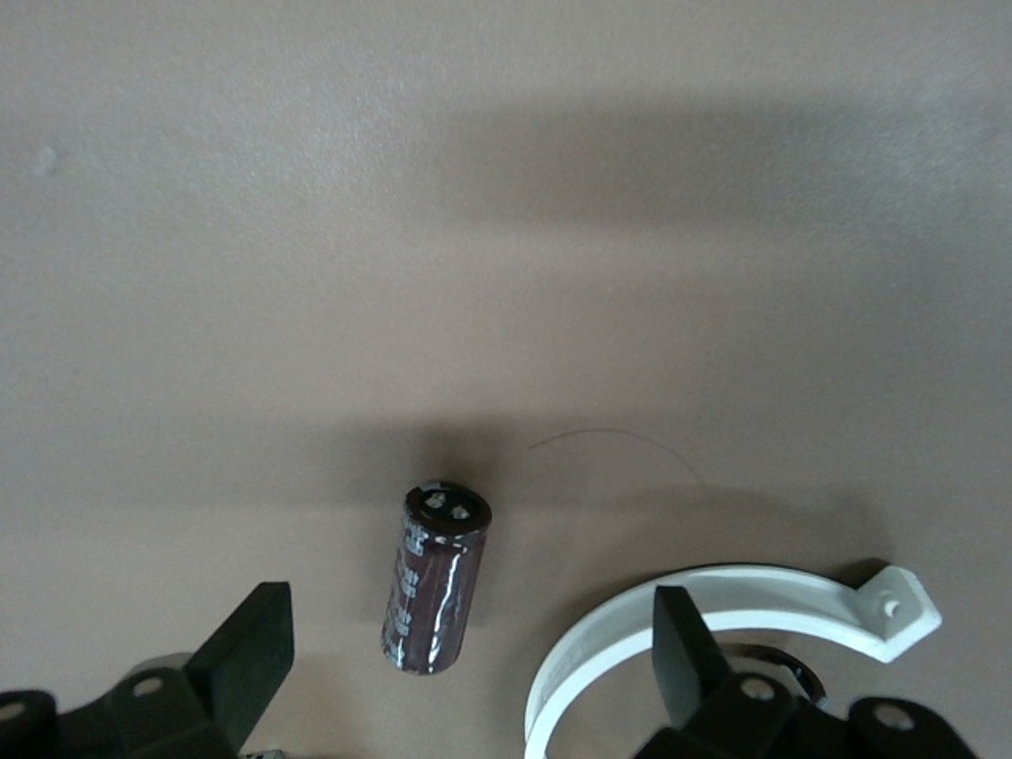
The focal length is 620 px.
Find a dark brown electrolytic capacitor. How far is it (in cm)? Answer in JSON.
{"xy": [435, 576], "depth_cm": 19.9}
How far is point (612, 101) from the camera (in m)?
0.174
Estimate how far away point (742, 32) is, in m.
0.167
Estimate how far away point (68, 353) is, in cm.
20.5
